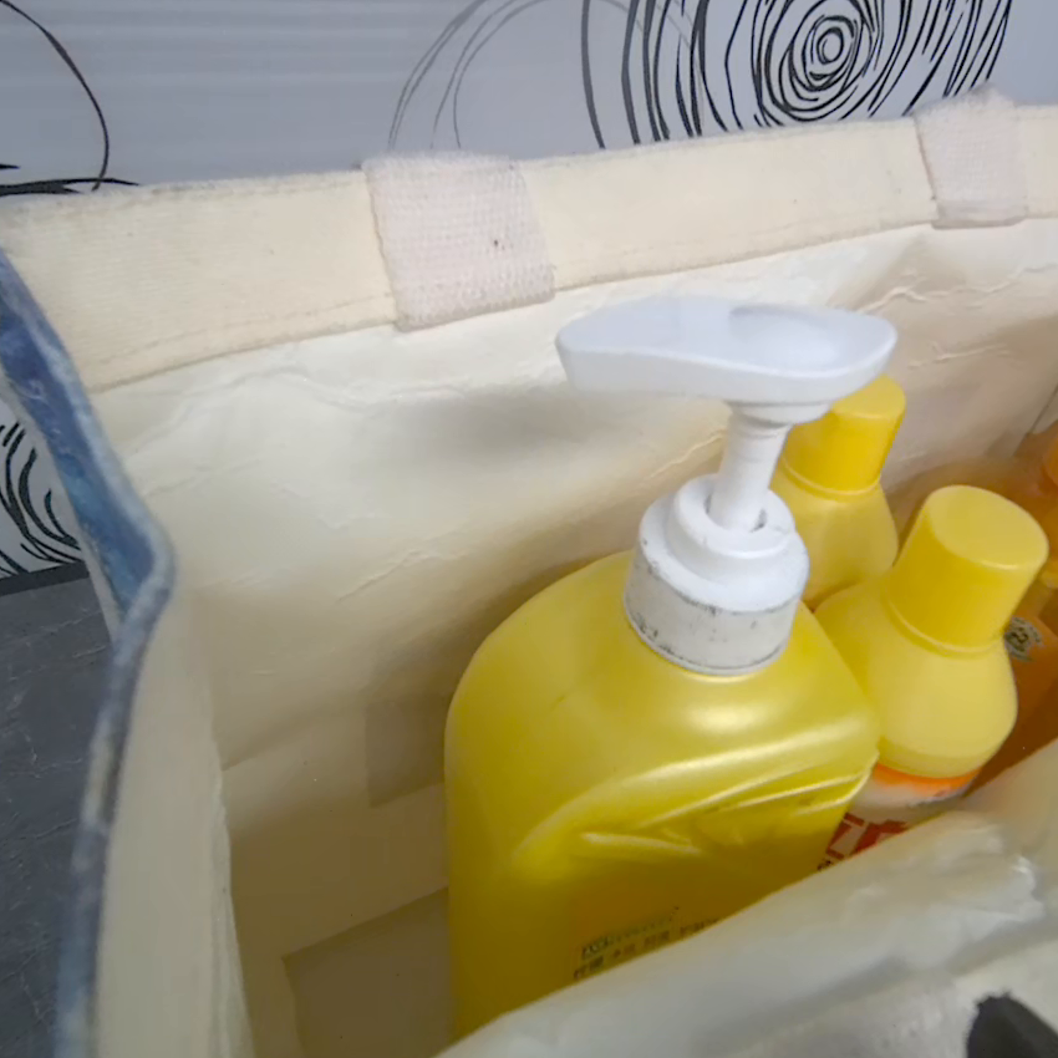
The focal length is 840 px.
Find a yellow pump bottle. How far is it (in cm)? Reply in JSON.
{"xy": [659, 716], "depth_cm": 16.8}
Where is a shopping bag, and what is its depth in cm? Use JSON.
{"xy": [327, 451], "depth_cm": 17.5}
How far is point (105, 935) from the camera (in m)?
0.067
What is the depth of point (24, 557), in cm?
48.9
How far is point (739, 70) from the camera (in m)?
0.509
